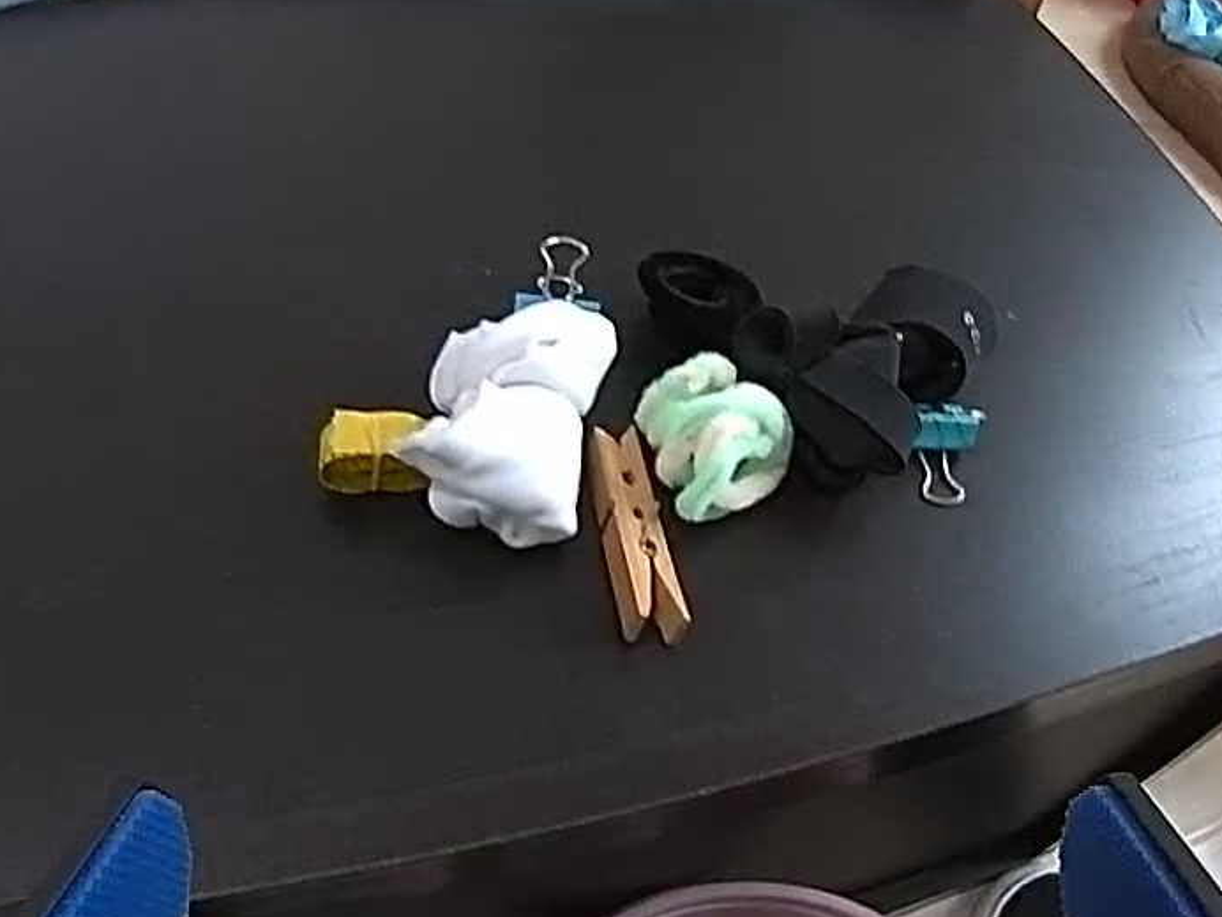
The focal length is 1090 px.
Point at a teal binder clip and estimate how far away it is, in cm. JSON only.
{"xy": [950, 433], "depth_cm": 31.1}
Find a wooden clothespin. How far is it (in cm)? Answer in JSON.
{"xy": [641, 539], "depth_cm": 26.8}
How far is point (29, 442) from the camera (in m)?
0.270
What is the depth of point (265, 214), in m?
0.336
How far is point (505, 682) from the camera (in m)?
0.253
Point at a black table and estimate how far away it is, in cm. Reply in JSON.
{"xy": [85, 363], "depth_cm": 28.9}
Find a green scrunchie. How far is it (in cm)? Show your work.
Pixel: (712, 433)
Opposite edges: (680, 362), (752, 506)
Apparent span = √((752 - 680)² + (506 - 362)²) = 161 px
Physical span ≈ 4.2 cm
Depth = focal length · physical span / apparent span = 1090 · 4.2 / 161 = 28.4 cm
